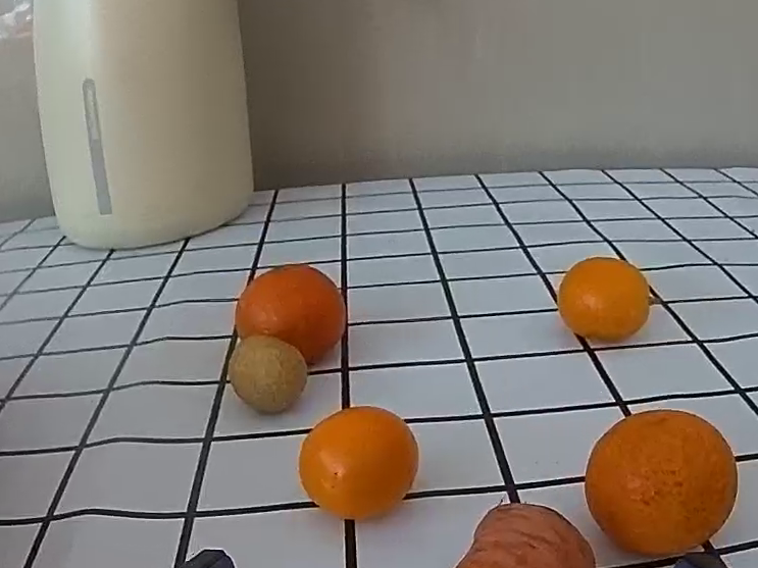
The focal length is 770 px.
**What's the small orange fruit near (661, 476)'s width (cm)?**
3.9 cm

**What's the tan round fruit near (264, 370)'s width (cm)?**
2.7 cm

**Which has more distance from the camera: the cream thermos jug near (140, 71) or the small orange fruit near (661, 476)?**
The cream thermos jug

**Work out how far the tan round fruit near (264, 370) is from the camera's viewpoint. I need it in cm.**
24.7 cm

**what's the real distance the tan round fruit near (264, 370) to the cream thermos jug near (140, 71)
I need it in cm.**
23.8 cm

